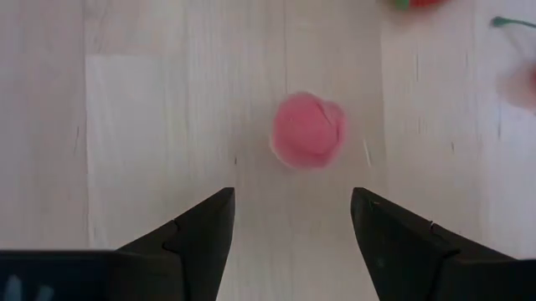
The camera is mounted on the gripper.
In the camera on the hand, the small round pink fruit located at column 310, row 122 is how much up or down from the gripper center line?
3.1cm up in the tool frame.
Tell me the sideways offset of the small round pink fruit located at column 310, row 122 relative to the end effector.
Roughly 0.5cm to the right.
